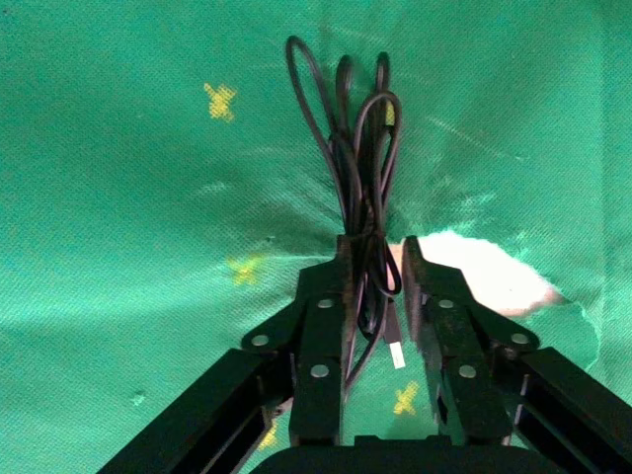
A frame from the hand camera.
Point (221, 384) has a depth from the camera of 8.6 centimetres.
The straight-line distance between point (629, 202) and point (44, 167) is 24.7 centimetres.
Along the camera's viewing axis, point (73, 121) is 17.7 centimetres out.
